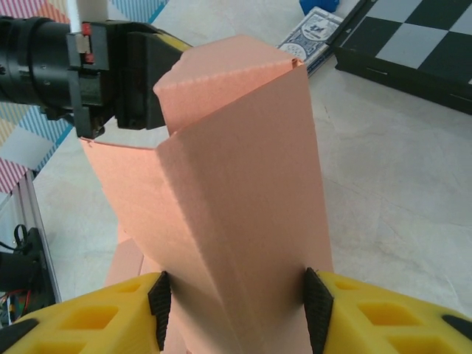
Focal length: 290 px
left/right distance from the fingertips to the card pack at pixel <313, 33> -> 9.4 centimeters to the right
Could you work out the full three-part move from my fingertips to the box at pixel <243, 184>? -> 0.1 centimeters to the right, then 4.0 centimeters up, then 0.6 centimeters back
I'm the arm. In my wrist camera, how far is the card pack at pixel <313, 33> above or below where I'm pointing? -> 7.6 centimeters up
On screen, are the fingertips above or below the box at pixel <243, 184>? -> below
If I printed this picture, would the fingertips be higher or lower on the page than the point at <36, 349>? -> higher
